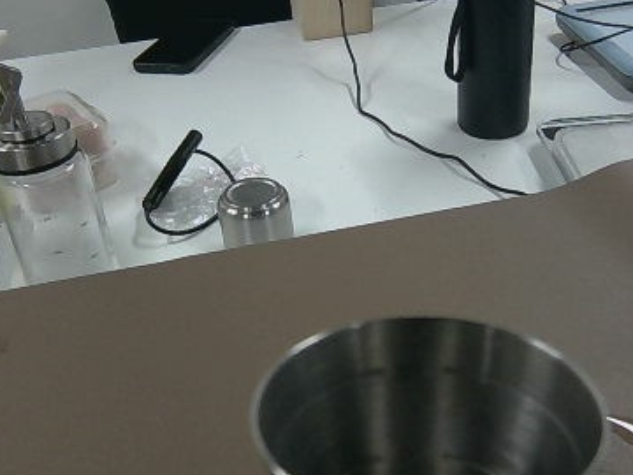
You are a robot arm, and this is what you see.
Give me the range from the camera to the surface at x=90, y=347.
0.429 metres.
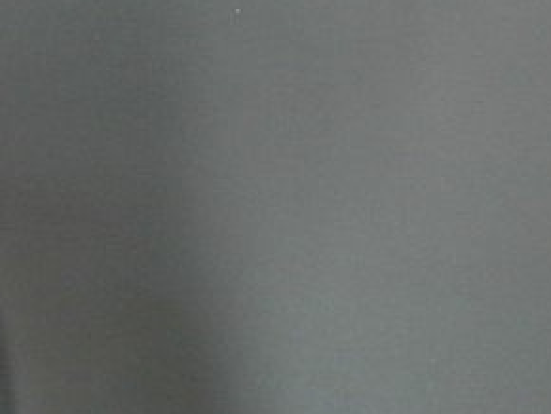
Give me the range from the camera to the surface at x=428, y=156.
0.391 metres.
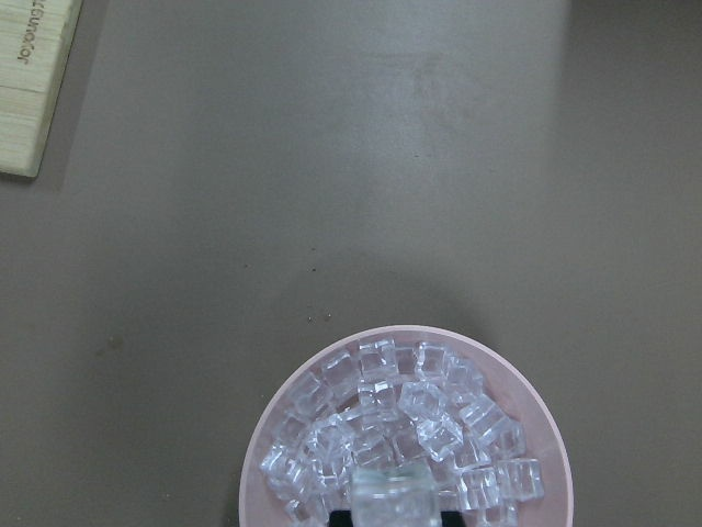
Give me the range from the camera to the surface at x=439, y=395.
0.341 metres.
